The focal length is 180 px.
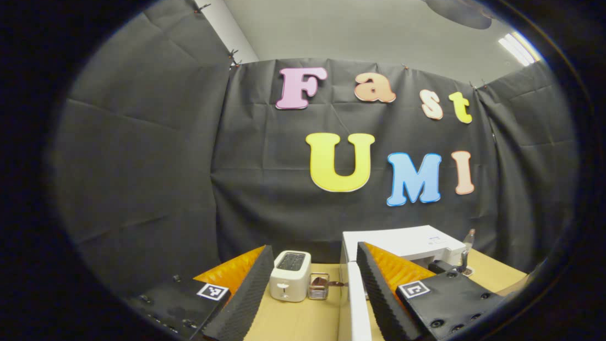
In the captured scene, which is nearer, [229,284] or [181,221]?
[229,284]

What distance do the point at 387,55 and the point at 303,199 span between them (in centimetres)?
238.2

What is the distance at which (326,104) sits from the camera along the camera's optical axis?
93.8 centimetres

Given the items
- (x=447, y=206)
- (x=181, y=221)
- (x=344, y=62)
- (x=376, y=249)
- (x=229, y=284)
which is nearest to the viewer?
(x=229, y=284)

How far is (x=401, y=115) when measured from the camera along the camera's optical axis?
34.83 inches

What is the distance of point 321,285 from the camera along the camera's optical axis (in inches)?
20.13

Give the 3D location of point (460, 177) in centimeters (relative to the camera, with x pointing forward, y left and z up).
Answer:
(79.5, -101.8, -5.9)

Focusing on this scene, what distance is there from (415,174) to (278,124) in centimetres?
83.4

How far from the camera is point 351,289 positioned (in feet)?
1.049

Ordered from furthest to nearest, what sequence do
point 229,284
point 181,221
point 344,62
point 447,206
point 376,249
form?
point 344,62 > point 447,206 > point 181,221 > point 376,249 > point 229,284

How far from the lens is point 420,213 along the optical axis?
0.808 meters

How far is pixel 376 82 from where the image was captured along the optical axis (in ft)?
3.026

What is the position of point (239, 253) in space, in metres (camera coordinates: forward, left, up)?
(0.820, 0.352, -0.517)

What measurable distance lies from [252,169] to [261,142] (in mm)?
169

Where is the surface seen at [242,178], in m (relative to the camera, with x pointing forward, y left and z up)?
(0.864, 0.311, -0.047)

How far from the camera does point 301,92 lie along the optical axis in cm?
96.5

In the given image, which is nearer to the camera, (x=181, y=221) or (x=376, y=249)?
(x=376, y=249)

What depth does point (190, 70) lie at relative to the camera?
1.958 ft

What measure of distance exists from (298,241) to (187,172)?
648 millimetres

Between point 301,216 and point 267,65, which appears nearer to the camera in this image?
point 301,216

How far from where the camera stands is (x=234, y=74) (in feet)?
3.183

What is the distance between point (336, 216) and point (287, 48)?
102.28 inches

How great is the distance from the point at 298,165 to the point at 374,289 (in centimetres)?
80.9
